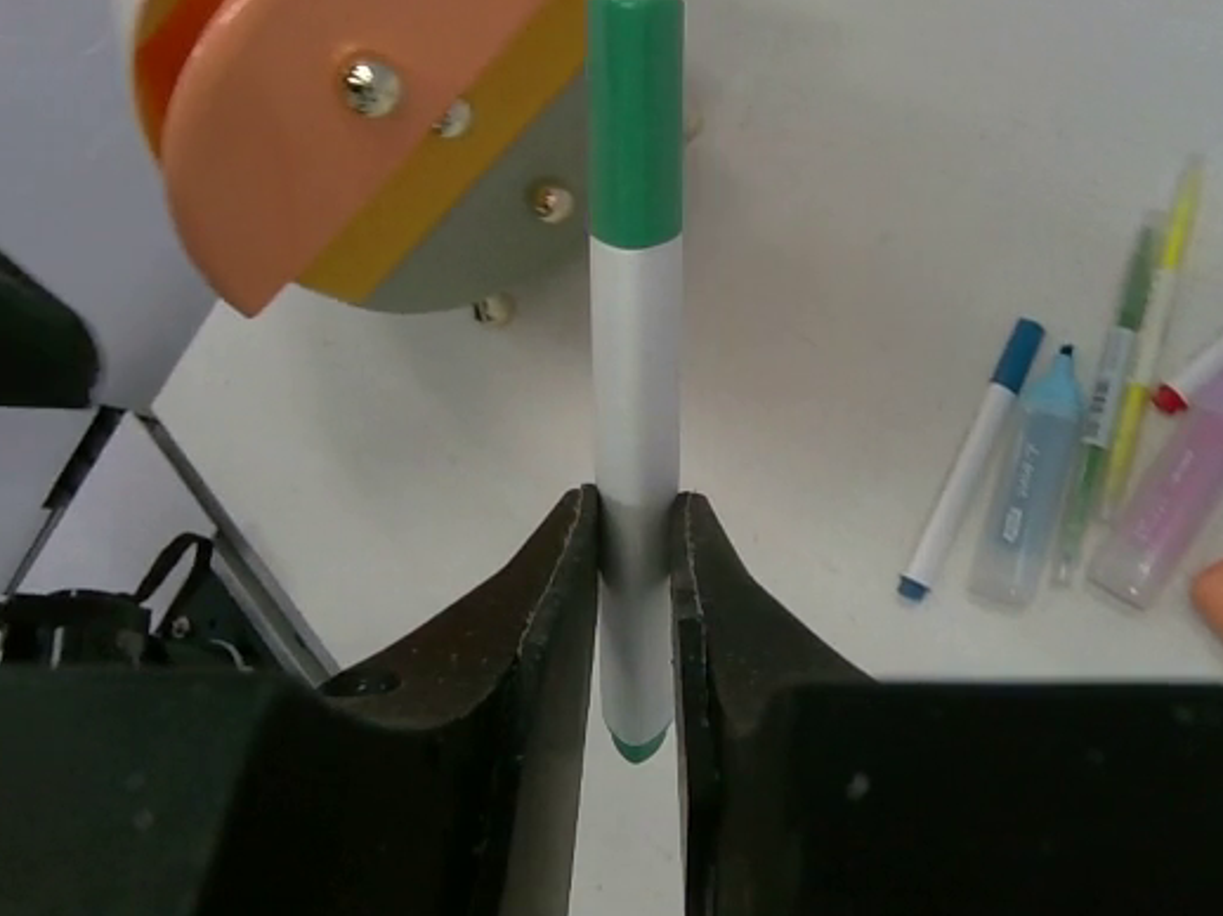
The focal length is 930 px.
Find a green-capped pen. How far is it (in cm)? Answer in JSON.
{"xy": [1115, 362], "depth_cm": 35.5}
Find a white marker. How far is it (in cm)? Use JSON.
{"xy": [917, 584], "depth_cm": 36.6}
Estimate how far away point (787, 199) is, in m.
0.471
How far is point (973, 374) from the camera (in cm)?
39.0
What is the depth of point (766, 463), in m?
0.427
